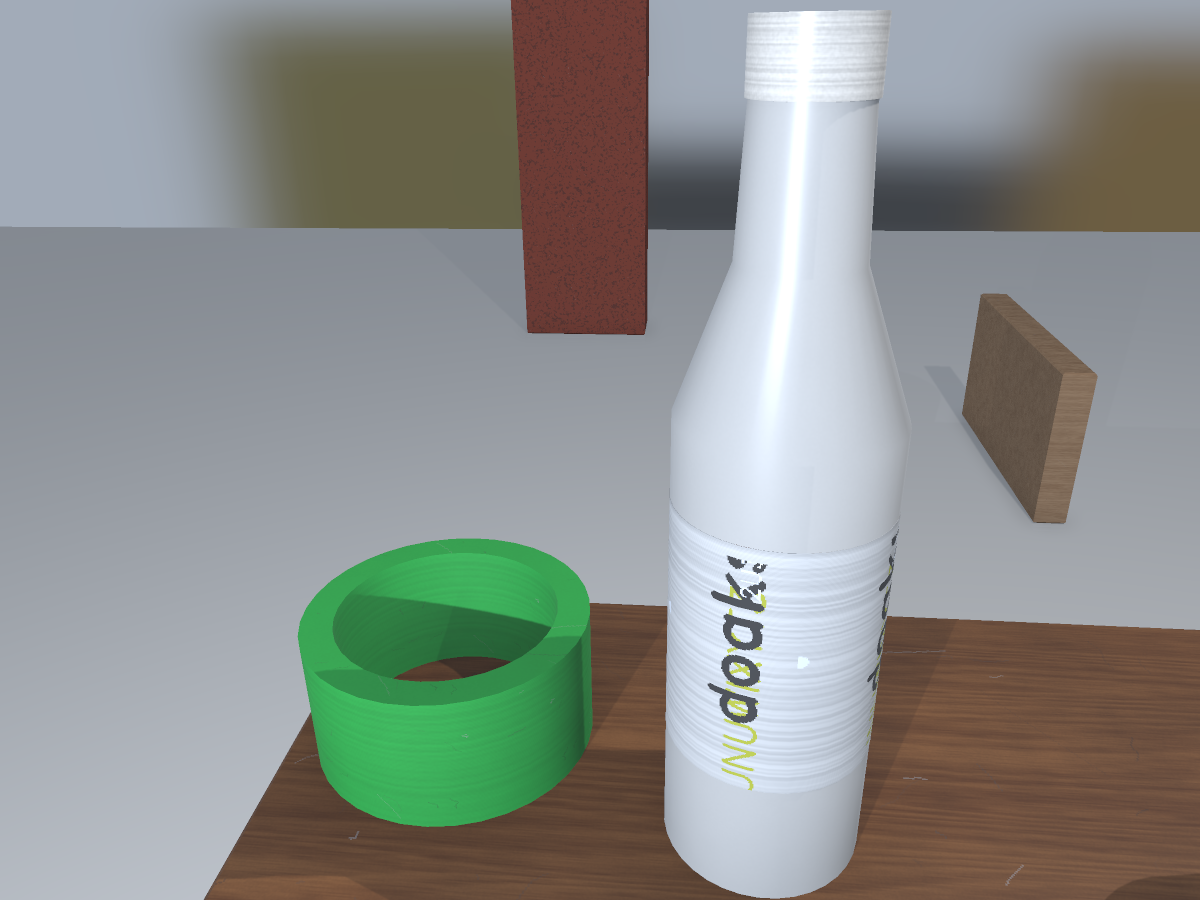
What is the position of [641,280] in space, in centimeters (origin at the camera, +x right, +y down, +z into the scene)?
(13.2, -53.8, 294.8)

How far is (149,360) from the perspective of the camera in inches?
112.97

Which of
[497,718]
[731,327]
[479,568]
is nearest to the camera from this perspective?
[731,327]

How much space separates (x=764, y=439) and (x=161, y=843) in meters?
1.219

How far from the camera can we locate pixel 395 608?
13.81 inches

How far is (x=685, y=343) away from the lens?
9.644 ft

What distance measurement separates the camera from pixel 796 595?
0.224 metres

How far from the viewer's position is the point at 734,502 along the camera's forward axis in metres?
0.219

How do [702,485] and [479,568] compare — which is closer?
[702,485]

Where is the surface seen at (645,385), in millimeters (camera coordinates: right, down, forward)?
(128, -181, 2603)

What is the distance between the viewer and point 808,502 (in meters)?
0.213

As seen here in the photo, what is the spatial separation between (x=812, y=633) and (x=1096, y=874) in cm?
13.0

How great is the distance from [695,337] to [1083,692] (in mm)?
2689

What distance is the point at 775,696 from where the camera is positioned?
0.237 metres

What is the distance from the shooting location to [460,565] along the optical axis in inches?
13.94

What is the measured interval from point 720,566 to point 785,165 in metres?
0.095

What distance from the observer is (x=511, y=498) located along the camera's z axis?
78.43 inches

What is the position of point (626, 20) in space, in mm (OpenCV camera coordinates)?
(75, -1222, 2640)

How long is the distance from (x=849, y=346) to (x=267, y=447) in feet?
7.291

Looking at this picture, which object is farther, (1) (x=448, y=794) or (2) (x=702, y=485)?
(1) (x=448, y=794)

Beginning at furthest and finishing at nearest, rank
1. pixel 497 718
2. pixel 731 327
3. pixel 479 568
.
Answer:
pixel 479 568 → pixel 497 718 → pixel 731 327

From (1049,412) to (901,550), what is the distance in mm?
393
